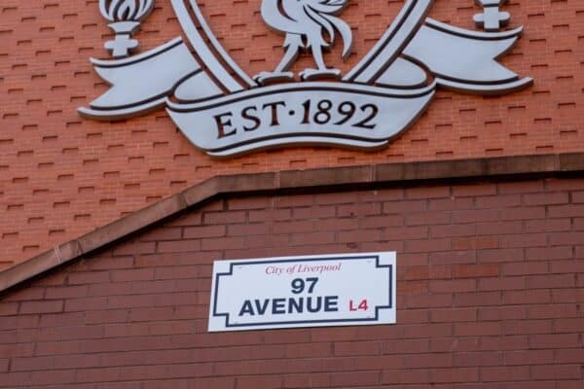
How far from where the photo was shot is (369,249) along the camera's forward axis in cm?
1449

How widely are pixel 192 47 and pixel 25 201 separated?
233 centimetres

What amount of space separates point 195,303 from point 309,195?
1.52m

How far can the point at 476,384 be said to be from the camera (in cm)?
1352

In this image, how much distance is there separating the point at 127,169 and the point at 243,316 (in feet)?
7.28

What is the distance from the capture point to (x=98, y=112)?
16.0m

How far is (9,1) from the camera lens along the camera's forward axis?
1705cm

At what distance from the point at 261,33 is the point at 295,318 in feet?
11.2

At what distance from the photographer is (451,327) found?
13.9 m

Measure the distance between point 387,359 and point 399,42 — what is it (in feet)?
11.6

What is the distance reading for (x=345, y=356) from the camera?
547 inches

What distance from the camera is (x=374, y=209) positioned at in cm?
1470

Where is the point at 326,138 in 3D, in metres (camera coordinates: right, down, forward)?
(0.34, -0.55, 15.27)

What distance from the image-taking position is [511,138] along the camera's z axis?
1501cm

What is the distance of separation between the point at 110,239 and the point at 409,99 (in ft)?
10.6

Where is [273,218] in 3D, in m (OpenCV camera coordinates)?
(-0.17, 0.23, 14.87)

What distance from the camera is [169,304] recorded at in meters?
14.5

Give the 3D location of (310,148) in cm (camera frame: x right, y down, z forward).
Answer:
(19, -46, 1535)
